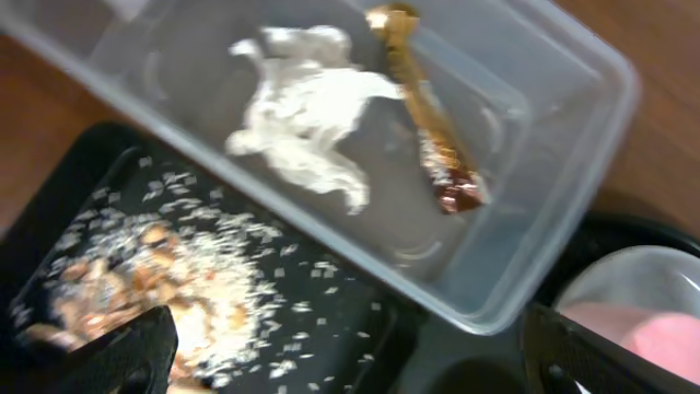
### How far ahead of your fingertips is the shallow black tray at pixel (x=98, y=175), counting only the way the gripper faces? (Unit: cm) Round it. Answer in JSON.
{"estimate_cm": 18}

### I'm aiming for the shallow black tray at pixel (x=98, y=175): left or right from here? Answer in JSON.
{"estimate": "left"}

